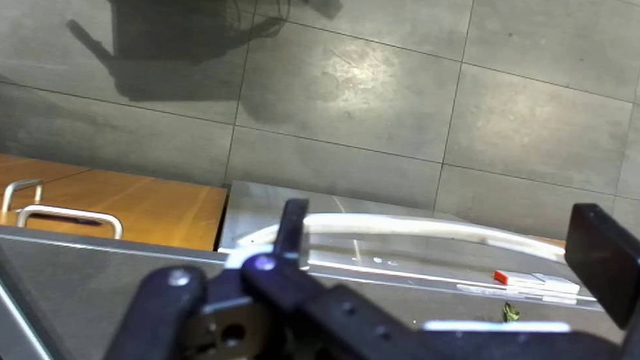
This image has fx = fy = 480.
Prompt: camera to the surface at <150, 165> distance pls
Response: About 1.31 meters.

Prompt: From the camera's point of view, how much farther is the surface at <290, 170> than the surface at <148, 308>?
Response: About 1.27 meters.

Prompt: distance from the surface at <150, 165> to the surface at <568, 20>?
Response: About 1.31 meters.

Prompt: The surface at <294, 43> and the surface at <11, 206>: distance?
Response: About 0.85 meters.

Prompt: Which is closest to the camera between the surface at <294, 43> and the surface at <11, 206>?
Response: The surface at <11, 206>.

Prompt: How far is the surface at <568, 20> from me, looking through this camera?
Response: About 1.45 meters.

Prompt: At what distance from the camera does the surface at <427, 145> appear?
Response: About 1.42 meters.

